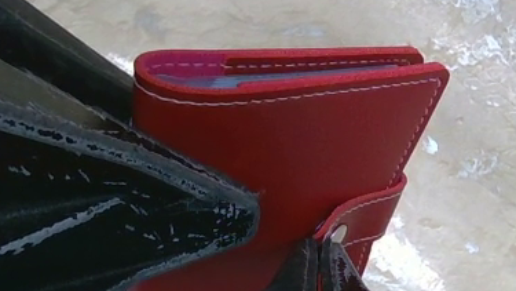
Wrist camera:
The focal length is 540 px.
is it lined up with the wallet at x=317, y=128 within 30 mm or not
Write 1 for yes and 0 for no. 0
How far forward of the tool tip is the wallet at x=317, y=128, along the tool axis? For the fingertips to be even with the wallet at x=317, y=128, the arm must advance 0.006 m.
